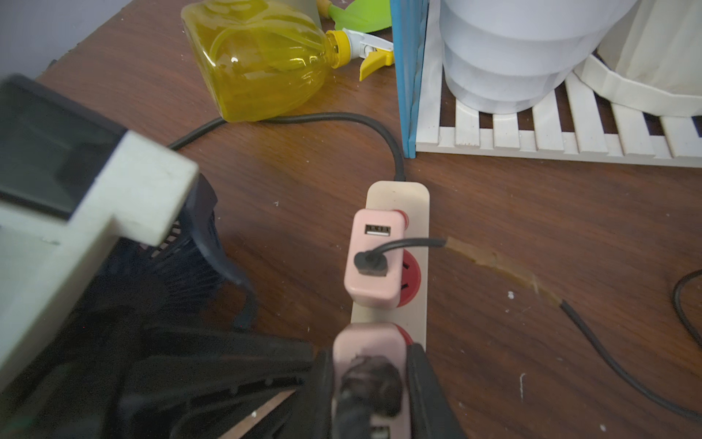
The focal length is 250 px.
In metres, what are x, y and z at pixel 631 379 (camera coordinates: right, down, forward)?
(0.154, 0.084, 0.139)

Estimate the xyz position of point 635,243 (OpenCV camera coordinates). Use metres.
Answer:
(0.185, 0.014, 0.166)

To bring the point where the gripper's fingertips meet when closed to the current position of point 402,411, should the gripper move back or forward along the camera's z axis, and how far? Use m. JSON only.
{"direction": "back", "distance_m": 0.031}

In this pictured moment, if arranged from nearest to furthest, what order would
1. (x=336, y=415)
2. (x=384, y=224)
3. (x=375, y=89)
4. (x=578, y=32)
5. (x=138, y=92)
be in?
(x=336, y=415), (x=384, y=224), (x=578, y=32), (x=375, y=89), (x=138, y=92)

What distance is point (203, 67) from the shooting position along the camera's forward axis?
192 millimetres

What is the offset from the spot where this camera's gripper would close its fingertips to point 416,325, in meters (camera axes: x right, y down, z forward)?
(0.030, 0.005, 0.045)

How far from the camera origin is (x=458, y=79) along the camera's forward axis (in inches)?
7.48

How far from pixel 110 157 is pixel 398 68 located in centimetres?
14.1

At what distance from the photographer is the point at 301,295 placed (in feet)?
0.604

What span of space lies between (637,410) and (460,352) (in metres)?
0.095

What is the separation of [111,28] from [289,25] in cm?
40.1

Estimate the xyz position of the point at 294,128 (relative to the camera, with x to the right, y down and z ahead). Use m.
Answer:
(-0.068, -0.086, 0.245)

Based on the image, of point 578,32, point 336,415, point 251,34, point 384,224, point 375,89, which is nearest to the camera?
point 336,415

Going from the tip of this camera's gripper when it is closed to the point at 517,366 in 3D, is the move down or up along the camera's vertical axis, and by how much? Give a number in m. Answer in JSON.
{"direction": "down", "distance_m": 0.032}

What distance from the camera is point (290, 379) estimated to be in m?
0.117

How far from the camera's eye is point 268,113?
0.229 metres

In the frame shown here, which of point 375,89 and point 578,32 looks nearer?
point 578,32

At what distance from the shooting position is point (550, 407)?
0.464ft

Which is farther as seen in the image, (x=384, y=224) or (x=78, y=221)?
(x=384, y=224)

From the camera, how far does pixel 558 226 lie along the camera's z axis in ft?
0.580

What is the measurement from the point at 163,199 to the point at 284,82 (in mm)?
175

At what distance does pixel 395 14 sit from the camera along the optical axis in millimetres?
128

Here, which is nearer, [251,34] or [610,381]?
[610,381]

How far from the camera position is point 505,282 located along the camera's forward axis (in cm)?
16.8

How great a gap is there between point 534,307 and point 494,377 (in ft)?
0.162

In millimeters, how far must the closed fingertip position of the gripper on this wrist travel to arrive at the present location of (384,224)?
53

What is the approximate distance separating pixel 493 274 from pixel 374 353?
5.15 inches
